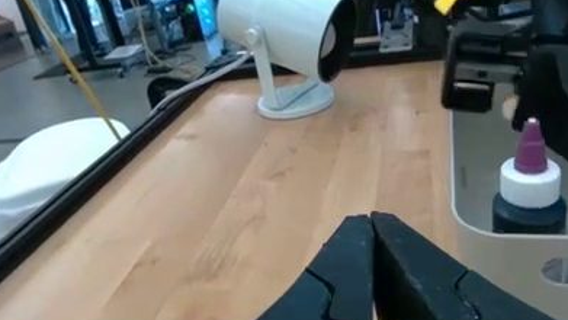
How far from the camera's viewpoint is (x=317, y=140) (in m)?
0.541

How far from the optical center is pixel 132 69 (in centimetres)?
431.1

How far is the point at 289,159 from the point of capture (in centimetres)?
51.5

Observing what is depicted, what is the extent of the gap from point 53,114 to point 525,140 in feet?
12.779

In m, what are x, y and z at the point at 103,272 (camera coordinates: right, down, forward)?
(-0.148, 0.093, 0.406)

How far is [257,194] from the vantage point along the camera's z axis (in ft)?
1.531

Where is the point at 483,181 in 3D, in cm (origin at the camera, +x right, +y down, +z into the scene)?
(17.0, 1.8, 38.9)

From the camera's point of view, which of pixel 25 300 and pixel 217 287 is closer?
pixel 217 287

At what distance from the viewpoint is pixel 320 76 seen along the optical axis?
566mm

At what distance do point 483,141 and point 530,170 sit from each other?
6.18 inches

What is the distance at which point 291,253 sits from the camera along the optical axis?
0.374 m

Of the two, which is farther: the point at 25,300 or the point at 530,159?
the point at 25,300

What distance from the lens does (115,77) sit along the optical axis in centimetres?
414.7

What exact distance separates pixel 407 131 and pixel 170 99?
373 mm

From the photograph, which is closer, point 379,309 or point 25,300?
point 379,309

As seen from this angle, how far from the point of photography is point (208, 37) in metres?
4.685

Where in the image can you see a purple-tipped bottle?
(529, 179)

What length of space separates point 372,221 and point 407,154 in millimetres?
389
